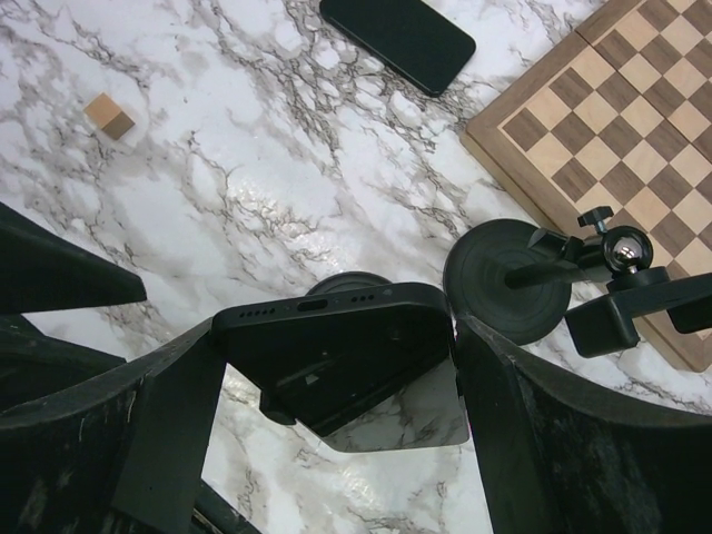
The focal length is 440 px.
- If a box is put right beside the small wooden cube @ 115,122 on its left-hand side in the picture, is it horizontally closer to the phone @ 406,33 than the small wooden cube @ 115,122 is?
= no
- If the arm slides the small wooden cube @ 115,122 to the right in the image, does that move it away from or toward the phone?
= toward
- Someone facing the camera is told to glance toward the chessboard @ 604,125. With 12 o'clock straight ahead, should they glance nearer 3 o'clock or 9 o'clock?
= 9 o'clock
- If the camera panned right, would the chessboard @ 604,125's distance from the centre of the view grow?
= no
